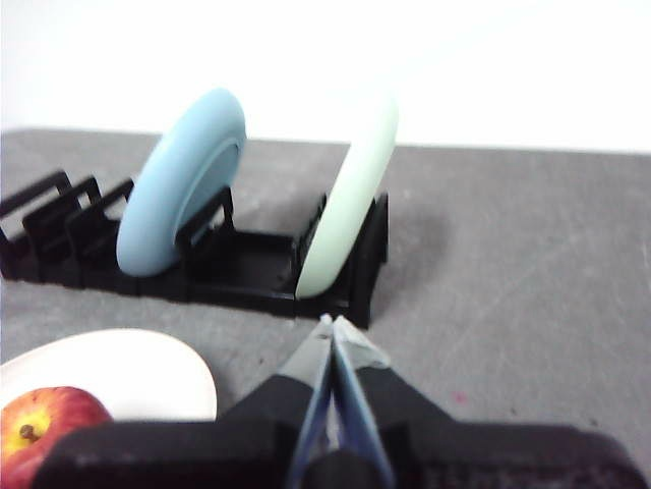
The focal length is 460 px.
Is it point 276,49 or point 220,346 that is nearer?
point 220,346

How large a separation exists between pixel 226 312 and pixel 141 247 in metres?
0.100

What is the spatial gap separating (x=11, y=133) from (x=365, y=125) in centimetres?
91.8

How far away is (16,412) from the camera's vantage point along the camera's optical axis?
0.263 metres

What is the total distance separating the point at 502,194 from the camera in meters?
0.620

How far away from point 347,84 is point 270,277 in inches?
17.38

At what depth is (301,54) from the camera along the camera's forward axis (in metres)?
0.772

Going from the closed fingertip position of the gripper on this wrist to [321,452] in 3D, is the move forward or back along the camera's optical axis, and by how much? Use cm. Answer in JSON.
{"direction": "back", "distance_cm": 2.5}

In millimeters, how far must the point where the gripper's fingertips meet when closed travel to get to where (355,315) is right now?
273

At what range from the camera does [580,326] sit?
1.309 feet

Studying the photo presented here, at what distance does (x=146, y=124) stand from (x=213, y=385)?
2.386 feet

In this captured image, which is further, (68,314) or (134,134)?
(134,134)

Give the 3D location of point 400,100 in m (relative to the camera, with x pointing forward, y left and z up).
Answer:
(0.771, -0.112, 0.240)

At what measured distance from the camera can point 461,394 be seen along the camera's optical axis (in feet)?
1.125

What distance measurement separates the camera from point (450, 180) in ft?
2.171

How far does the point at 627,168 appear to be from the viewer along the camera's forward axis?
2.192 ft

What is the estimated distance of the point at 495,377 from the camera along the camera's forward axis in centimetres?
35.6

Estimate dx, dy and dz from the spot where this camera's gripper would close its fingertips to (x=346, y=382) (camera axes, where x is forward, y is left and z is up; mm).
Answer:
(-34, -3, -4)

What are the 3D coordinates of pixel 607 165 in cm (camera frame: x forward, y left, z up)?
(68.2, -40.5, 11.5)

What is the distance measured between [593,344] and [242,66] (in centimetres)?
69.0

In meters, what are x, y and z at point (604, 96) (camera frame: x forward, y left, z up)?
(0.695, -0.409, 0.221)

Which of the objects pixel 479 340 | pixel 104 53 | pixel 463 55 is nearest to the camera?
pixel 479 340

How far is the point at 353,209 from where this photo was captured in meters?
0.328

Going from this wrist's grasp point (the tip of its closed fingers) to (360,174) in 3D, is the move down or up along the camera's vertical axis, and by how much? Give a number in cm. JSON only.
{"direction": "up", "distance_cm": 7.4}

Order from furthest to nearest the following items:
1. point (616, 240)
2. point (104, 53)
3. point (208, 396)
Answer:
1. point (104, 53)
2. point (616, 240)
3. point (208, 396)

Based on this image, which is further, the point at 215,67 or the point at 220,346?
the point at 215,67

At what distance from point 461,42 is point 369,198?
1.600ft
